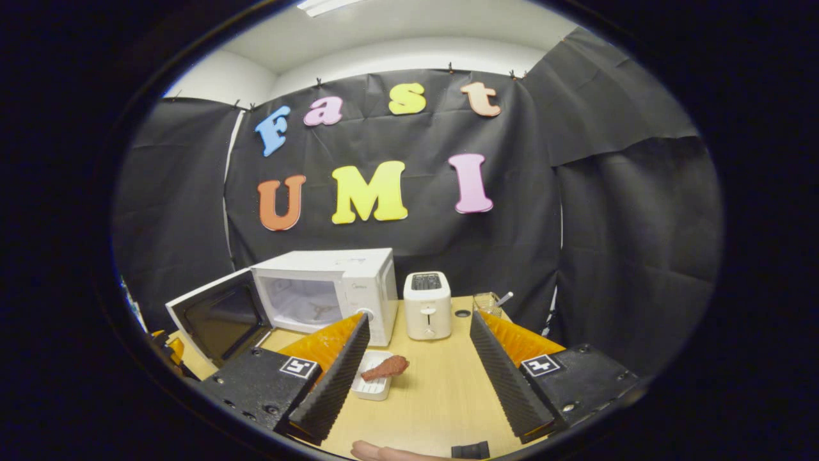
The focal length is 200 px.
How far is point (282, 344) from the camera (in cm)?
40.5
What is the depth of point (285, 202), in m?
0.86
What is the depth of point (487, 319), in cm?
12.6
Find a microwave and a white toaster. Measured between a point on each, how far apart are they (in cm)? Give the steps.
Microwave: pixel (279, 293), depth ≈ 52.5 cm
White toaster: pixel (427, 296), depth ≈ 48.6 cm
Difference across the image ≈ 45.7 cm
Depth difference = 52.5 − 48.6 = 3.9 cm
Straight-line distance = √(difference across the image² + depth difference²) = √(45.7² + 3.9²) = 45.9 cm
